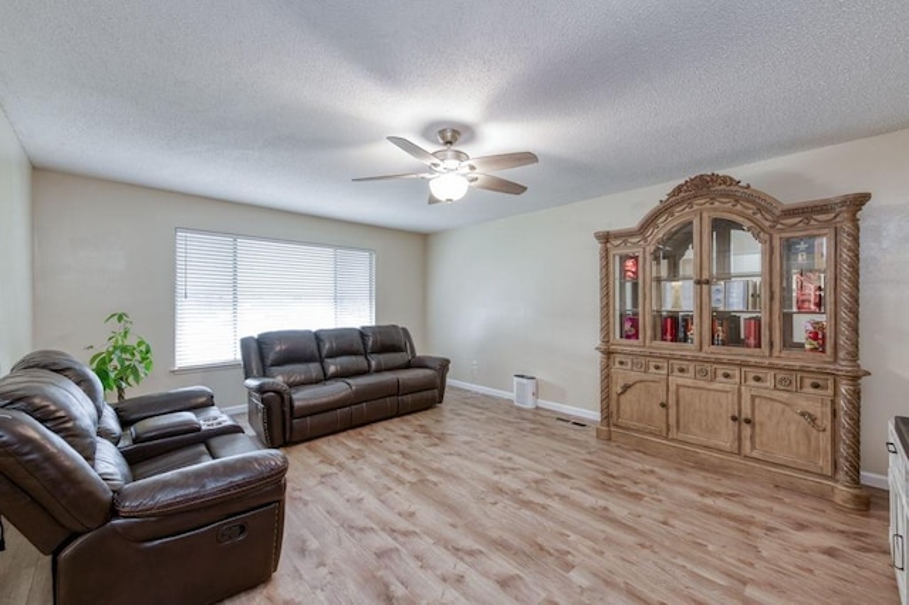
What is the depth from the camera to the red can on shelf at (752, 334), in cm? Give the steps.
Opposite edges: (752, 316), (752, 348)
Actual size across the view ≈ 25.4 cm
Size in the image = 348 − 316 = 32 px
Focal length ≈ 380 px
Distance from the camera = focal length × actual size / size in the image = 380 × 25.4 / 32 = 301.6 cm
